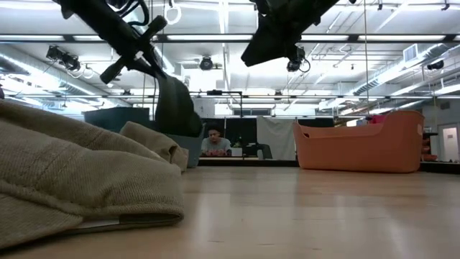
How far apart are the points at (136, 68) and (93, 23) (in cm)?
10.8
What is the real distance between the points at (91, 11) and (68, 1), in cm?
3.8
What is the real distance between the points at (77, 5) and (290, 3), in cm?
37.5
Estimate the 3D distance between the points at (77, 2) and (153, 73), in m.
0.174
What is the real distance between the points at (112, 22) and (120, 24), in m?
0.015
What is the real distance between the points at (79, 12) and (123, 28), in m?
0.075
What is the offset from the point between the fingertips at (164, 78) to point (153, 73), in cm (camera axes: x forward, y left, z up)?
-2.4, 1.7, 0.7
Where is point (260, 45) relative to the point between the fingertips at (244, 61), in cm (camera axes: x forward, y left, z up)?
-3.4, -2.4, 1.7
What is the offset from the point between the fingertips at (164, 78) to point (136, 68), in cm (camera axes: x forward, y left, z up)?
-4.4, 4.4, 1.1
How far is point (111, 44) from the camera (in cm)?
46.4
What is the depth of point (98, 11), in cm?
43.2
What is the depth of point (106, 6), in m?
0.443
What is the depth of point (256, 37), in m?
0.400
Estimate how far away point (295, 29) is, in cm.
38.5
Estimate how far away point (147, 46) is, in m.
0.482
